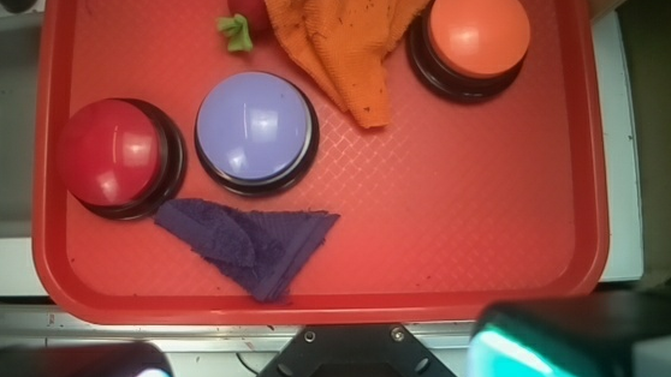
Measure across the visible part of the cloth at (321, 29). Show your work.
Actual size ≈ 9.0 cm
Opposite edges: (265, 10), (390, 52)
Apparent size = √((390 − 265)² + (52 − 10)²) = 132 px
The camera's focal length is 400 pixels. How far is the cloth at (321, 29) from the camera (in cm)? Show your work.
Depth = focal length × actual size / apparent size = 400 × 9.0 / 132 = 27.3 cm
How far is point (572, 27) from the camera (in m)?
0.290
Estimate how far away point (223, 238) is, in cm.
27.2
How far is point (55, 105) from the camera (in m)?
0.284
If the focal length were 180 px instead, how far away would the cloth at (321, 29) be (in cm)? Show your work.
Depth = focal length × actual size / apparent size = 180 × 9.0 / 132 = 12.3 cm
